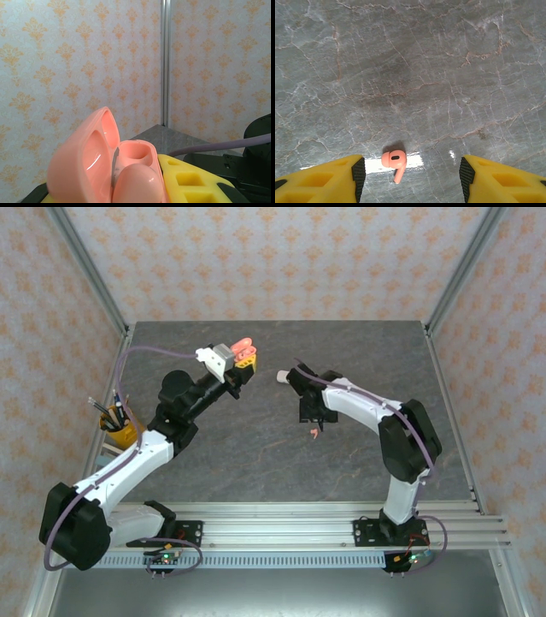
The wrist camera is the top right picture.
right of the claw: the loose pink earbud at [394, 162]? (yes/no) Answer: No
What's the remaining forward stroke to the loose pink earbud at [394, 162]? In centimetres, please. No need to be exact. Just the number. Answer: 3
